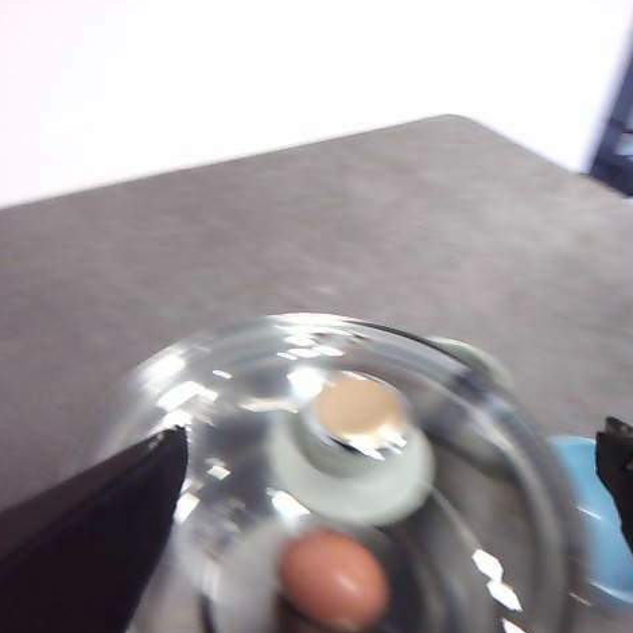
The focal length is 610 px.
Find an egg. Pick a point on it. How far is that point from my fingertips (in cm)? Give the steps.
Where the fingertips would meet: pixel (395, 441), depth ≈ 13.3 cm
Egg: pixel (336, 581), depth ≈ 31.3 cm
Ahead = object depth − fingertip depth = 31.3 − 13.3 = 18.0 cm
Right of the fingertips ≈ -3.0 cm
Down from the fingertips ≈ 10.8 cm
Total distance = √(ahead² + right² + down²) = √(18.0² + (-3.0)² + 10.8²) = 21.2 cm
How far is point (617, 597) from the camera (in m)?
0.368
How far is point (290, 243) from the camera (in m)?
0.698
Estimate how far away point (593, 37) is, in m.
1.325
